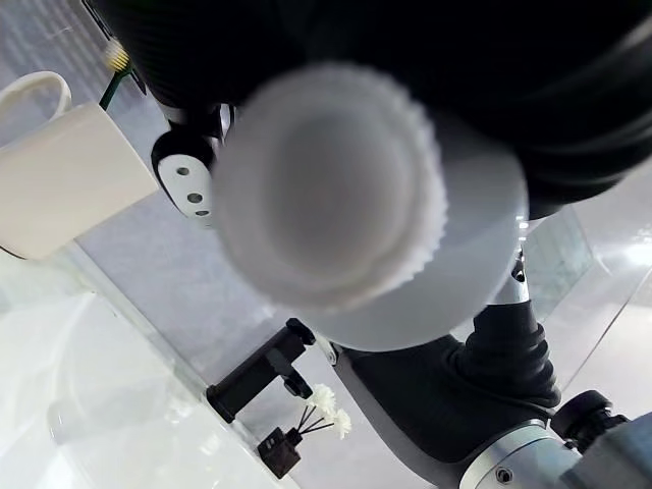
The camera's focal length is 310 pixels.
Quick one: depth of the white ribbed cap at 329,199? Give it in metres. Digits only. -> 0.057
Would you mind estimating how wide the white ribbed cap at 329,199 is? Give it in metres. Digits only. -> 0.045
